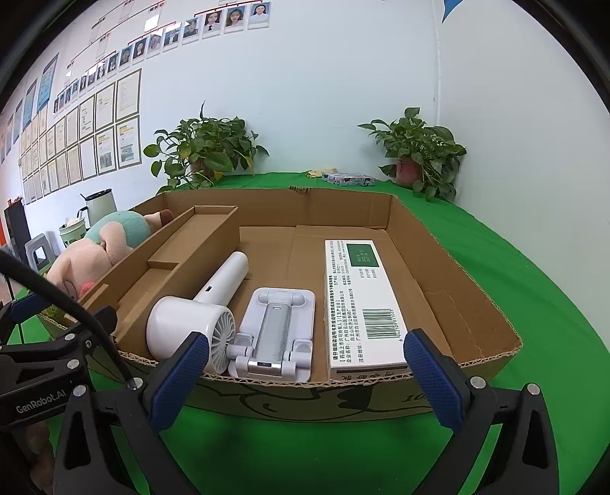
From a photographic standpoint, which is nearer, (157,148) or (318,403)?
(318,403)

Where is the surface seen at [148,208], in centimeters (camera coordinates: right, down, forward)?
(-29.0, -10.3, 35.0)

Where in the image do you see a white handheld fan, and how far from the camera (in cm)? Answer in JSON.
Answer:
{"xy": [198, 316], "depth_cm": 14.8}

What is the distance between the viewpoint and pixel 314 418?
13.1cm

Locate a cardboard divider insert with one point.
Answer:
[183, 251]

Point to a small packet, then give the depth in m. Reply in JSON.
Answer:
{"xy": [347, 178], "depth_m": 0.834}

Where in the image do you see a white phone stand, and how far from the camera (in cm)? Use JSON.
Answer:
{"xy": [275, 335], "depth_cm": 17.7}

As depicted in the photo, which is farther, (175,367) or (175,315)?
(175,315)

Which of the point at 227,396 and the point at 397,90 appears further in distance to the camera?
the point at 397,90

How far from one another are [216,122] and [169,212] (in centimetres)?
85.7

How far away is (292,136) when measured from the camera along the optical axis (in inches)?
39.69

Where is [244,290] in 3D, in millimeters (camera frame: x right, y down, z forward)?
(-72, 31, 265)

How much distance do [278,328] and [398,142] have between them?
885 mm

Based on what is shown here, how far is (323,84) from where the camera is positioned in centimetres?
86.6

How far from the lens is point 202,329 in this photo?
14.0 centimetres

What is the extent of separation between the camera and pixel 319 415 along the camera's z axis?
12.6 centimetres

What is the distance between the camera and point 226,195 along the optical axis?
39.7cm

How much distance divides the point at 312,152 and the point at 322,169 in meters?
0.101

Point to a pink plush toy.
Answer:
[88,259]

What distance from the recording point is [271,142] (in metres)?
1.026

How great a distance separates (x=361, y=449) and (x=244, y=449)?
7.9cm

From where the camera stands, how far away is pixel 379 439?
0.124m

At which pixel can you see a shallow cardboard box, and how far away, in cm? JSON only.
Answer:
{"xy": [455, 269], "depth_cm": 19.7}
